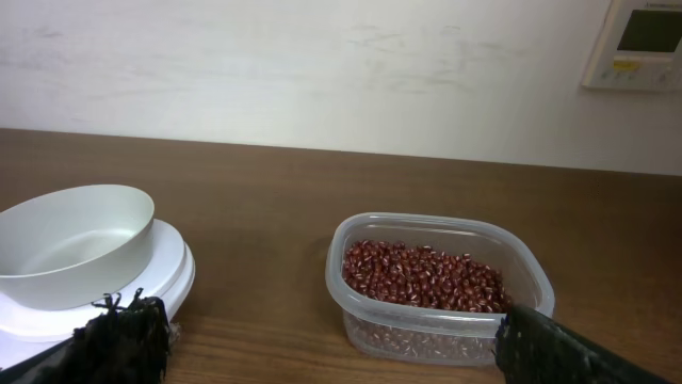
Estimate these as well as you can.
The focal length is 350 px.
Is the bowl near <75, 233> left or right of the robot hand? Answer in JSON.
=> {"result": "left"}
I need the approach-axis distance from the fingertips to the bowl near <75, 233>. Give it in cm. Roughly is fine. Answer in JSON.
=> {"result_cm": 20}
